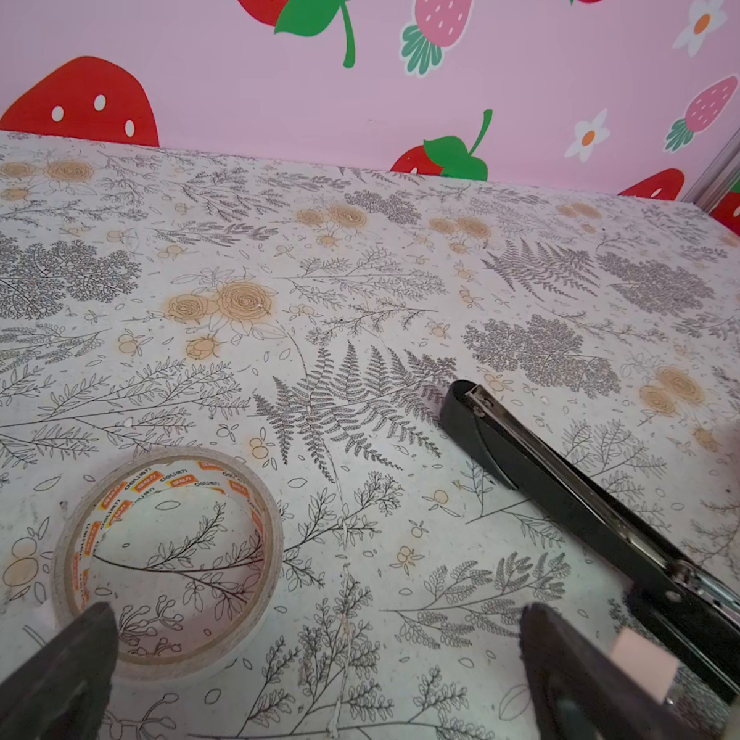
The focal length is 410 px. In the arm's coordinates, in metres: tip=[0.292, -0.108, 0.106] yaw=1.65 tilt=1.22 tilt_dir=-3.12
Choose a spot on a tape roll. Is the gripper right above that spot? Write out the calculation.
Tape roll: pixel (172, 533)
Spot straight below the gripper: (277, 702)
Error right in the image ≈ -0.054 m
Error up in the image ≈ 0.061 m
Image right, in the arm's axes = (cos(yaw), sin(yaw)) = (cos(1.65), sin(1.65)) = (-0.079, 0.997)
Image up, in the arm's axes = (-sin(yaw), cos(yaw)) = (-0.997, -0.079)
Move = error right · image right + error up · image up = -0.054 · (-0.079, 0.997) + 0.061 · (-0.997, -0.079) = (-0.057, -0.059) m
New position = tip + move = (0.292, -0.108) + (-0.057, -0.059) = (0.235, -0.167) m
Length of the move = √((-0.057)² + (-0.059)²) = 0.082 m
Lined up (within 0.02 m)? 0.082 ≥ 0.02, so no
